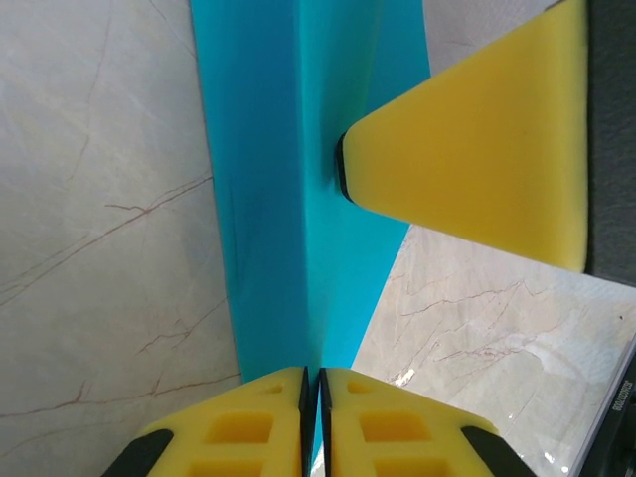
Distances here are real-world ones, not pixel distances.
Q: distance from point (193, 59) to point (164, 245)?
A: 4.3 cm
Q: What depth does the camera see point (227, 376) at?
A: It's about 9.6 cm away.
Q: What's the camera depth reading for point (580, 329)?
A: Its depth is about 27.6 cm.
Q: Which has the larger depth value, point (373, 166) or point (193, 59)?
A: Point (193, 59), I'd say.
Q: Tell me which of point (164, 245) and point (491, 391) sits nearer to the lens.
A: Point (164, 245) is the nearer one.
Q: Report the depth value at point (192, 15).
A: Depth: 8.7 cm.
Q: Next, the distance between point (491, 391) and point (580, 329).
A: 13.7 cm
